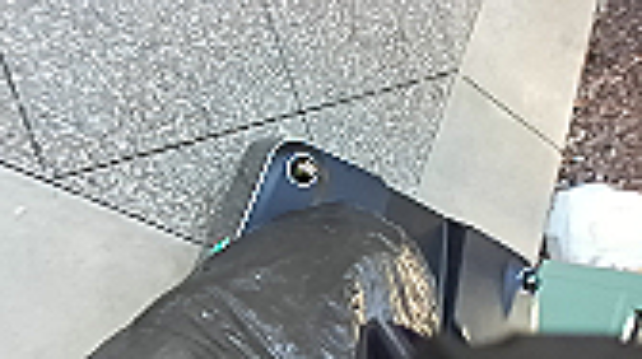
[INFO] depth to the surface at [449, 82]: 1.09 m
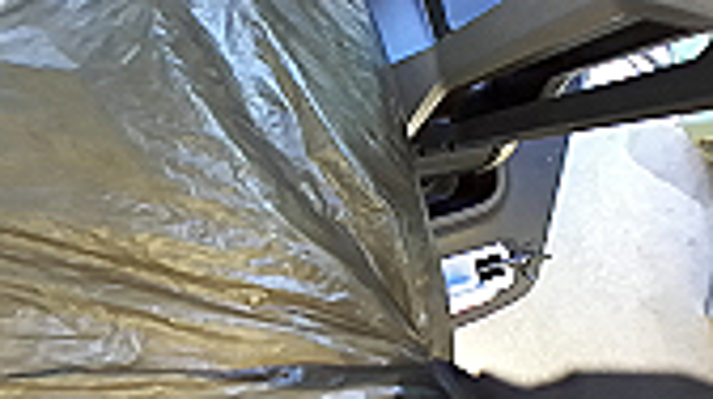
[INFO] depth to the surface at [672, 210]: 1.30 m
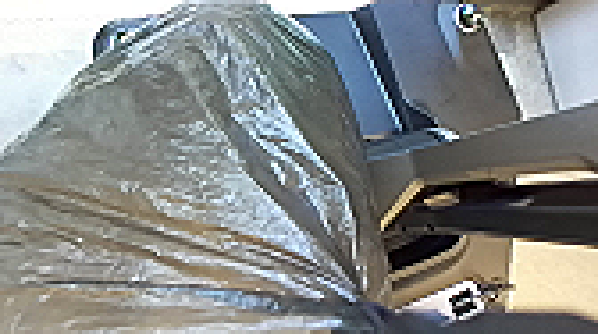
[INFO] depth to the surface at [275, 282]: 0.11 m
